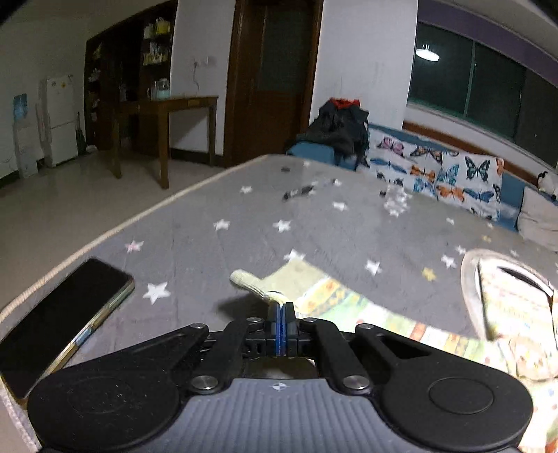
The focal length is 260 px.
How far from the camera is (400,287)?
260mm

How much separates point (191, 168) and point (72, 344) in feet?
9.160

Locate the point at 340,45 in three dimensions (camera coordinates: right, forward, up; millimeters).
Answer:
(494, 1639, 1663)

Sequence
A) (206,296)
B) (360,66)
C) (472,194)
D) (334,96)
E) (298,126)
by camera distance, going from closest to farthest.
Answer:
(206,296) < (472,194) < (360,66) < (334,96) < (298,126)

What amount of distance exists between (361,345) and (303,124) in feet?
7.557

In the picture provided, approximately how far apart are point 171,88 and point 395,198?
116.67 inches

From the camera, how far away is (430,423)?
3.9cm

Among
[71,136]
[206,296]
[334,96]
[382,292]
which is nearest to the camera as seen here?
[206,296]

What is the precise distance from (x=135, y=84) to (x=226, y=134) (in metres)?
1.769

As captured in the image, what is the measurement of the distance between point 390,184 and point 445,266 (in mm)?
316

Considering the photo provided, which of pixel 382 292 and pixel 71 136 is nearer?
pixel 382 292

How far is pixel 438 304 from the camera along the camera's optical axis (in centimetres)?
23.9

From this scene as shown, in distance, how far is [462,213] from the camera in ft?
1.618

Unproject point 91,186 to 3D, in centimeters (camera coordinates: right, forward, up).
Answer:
(-192.2, 208.0, 59.7)

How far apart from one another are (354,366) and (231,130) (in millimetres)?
2711

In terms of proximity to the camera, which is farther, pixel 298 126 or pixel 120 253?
pixel 298 126

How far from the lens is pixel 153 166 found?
2.580 m

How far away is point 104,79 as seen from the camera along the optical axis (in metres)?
2.587

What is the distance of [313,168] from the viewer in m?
0.584

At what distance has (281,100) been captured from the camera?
2.140m

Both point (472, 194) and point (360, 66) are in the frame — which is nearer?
point (472, 194)

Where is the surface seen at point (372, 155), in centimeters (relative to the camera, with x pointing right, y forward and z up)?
(66.7, 173.2, 65.6)

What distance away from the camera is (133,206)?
5.841 ft
